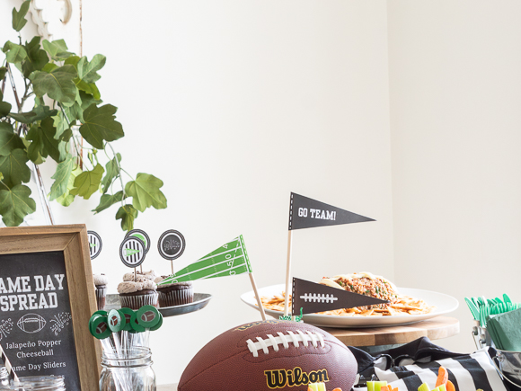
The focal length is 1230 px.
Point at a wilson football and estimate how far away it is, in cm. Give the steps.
Location: (264, 368)
Endpoints: (178, 385), (352, 353)
Apparent size = sqrt((352 - 178)^2 + (385 - 353)^2) = 177 px
True size ≈ 24.5 cm
Distance = focal length * true size / apparent size = 1230 * 24.5 / 177 = 170.3 cm
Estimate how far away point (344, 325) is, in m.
2.505
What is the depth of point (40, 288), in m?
1.834
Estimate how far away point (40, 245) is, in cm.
184.6
